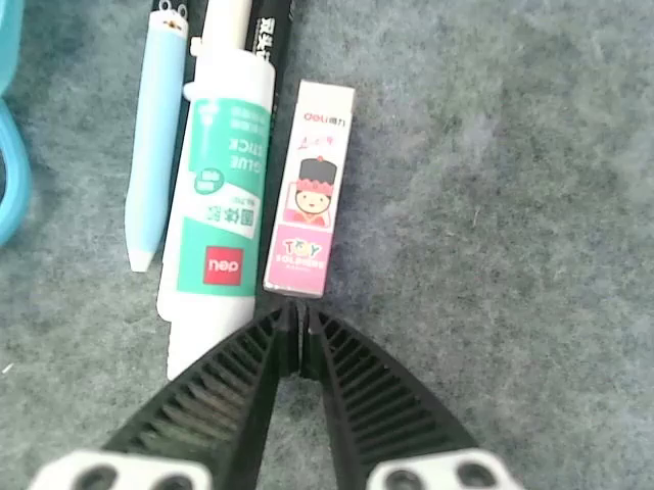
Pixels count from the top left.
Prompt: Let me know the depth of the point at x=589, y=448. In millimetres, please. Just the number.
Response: 138

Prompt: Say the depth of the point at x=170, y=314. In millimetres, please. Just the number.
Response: 120

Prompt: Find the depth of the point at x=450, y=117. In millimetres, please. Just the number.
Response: 142

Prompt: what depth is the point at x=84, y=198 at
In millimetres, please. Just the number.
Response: 132

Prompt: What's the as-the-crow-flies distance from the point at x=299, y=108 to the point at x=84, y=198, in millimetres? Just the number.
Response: 67

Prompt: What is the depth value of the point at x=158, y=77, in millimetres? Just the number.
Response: 128

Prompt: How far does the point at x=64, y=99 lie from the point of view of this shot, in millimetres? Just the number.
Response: 134

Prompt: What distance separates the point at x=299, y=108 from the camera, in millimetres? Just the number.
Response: 125

